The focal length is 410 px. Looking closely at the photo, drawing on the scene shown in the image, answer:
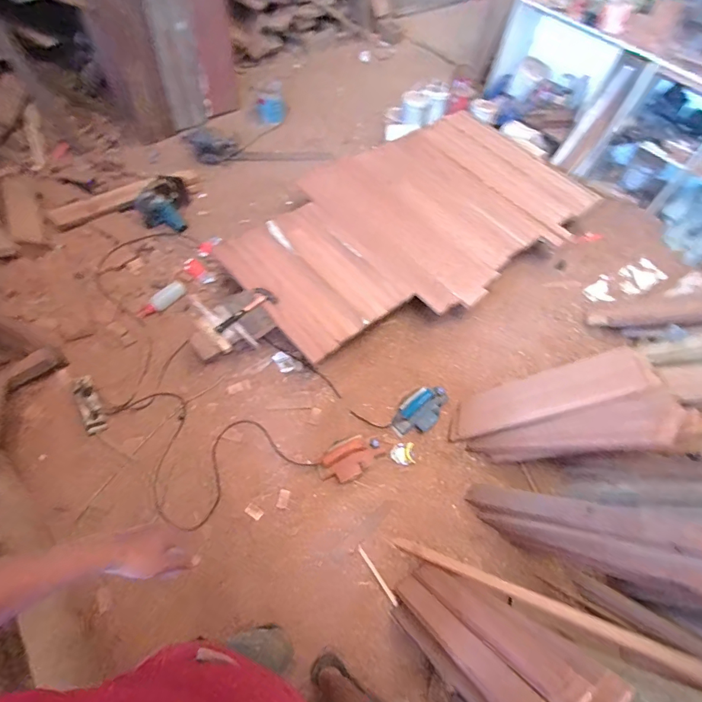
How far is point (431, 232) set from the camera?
2284 mm

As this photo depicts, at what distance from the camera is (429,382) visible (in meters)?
1.90

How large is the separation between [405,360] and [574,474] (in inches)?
31.74

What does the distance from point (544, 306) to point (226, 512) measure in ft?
5.80

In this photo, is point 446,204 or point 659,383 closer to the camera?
point 659,383

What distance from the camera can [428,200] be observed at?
8.050ft

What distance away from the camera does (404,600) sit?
1.36 m

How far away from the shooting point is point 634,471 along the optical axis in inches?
52.51

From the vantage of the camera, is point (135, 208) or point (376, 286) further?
point (135, 208)

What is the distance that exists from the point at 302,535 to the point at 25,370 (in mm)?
1287

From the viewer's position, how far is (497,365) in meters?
2.01

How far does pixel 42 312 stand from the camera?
183.7 centimetres

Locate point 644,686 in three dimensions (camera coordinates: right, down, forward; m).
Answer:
(0.606, 0.692, 0.853)

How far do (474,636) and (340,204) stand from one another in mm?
2082

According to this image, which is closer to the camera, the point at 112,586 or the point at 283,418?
the point at 112,586

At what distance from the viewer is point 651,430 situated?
122.3 cm

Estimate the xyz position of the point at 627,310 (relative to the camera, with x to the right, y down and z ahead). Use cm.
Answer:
(145.6, -21.1, 217.7)

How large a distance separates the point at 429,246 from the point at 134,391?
1595mm

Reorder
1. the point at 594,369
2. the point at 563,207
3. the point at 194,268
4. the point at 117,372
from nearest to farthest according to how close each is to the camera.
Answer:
the point at 594,369
the point at 117,372
the point at 194,268
the point at 563,207

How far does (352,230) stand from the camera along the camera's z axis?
88.63 inches

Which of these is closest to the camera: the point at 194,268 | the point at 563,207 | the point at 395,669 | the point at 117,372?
the point at 395,669

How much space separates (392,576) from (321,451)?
50.1 centimetres

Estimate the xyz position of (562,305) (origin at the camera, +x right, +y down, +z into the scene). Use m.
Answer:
(1.096, -0.238, 2.145)
